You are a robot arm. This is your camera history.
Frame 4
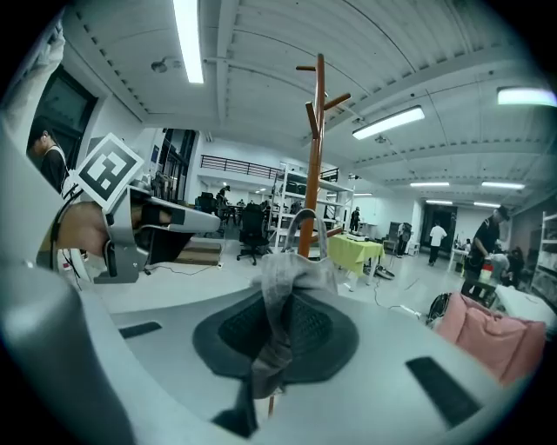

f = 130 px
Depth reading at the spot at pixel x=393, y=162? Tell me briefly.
It's roughly 2.31 m from the lens.
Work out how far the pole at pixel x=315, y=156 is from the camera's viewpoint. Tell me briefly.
I'd say 0.31 m.
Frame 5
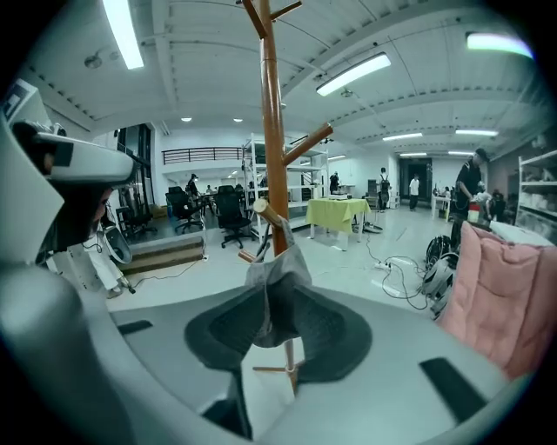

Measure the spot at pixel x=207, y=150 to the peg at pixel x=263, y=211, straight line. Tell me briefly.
Best guess: 7.53 m.
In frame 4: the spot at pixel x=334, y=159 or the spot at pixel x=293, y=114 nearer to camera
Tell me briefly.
The spot at pixel x=293, y=114 is nearer the lens.
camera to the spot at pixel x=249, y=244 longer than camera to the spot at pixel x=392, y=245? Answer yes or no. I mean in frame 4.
No
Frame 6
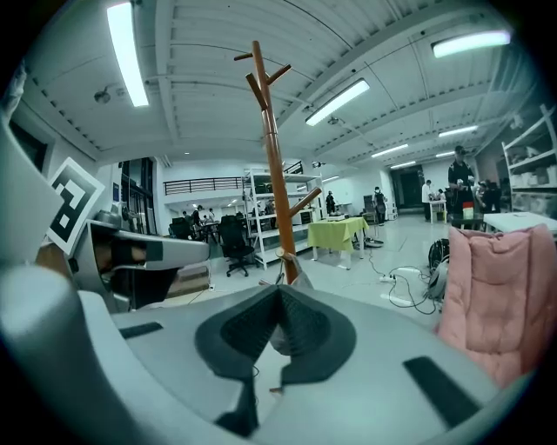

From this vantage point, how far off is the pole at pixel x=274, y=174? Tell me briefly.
Looks like 0.28 m.
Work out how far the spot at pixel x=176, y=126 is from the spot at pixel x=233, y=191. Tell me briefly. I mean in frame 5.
I'd say 5.01 m.
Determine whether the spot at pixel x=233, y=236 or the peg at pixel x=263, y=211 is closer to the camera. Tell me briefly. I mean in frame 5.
The peg at pixel x=263, y=211 is in front.
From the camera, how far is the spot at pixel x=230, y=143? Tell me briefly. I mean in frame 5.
It's about 5.97 m away.
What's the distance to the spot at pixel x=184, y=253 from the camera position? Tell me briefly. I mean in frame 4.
Roughly 1.95 m.
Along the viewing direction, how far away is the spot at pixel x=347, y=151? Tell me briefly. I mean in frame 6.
Looks like 3.58 m.
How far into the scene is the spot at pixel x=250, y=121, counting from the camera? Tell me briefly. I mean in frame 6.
About 2.06 m from the camera.
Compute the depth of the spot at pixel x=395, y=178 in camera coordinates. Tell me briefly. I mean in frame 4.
Estimated at 3.37 m.
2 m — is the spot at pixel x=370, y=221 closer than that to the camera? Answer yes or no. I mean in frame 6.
No
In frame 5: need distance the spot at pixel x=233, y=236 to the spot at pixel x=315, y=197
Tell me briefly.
Looks like 1.66 m.
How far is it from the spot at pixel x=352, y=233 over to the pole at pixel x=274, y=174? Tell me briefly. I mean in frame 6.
They're about 1.82 m apart.
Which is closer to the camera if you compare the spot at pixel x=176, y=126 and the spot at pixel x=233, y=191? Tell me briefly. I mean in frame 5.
The spot at pixel x=233, y=191, it seems.
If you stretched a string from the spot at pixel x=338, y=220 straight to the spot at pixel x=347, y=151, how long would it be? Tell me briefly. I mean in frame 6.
Estimated: 2.93 m.
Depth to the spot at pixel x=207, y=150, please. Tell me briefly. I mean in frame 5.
I'd estimate 5.70 m.
